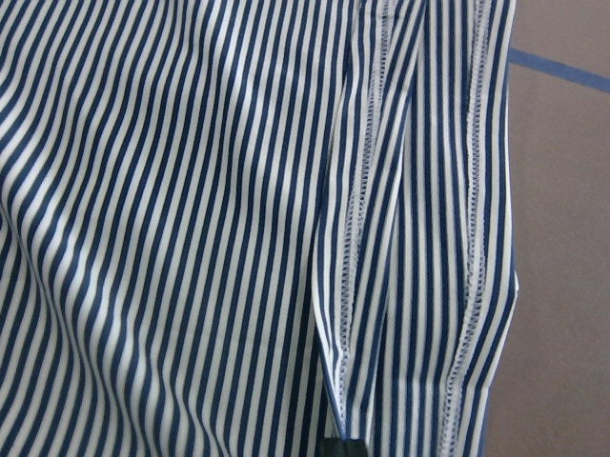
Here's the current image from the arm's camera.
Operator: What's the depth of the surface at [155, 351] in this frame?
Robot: approx. 0.183 m
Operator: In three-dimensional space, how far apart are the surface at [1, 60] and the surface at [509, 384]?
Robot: approx. 0.285 m
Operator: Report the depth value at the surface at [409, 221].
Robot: approx. 0.206 m
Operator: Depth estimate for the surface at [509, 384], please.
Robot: approx. 0.196 m
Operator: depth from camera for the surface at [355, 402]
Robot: approx. 0.178 m
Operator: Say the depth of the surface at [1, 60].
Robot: approx. 0.215 m
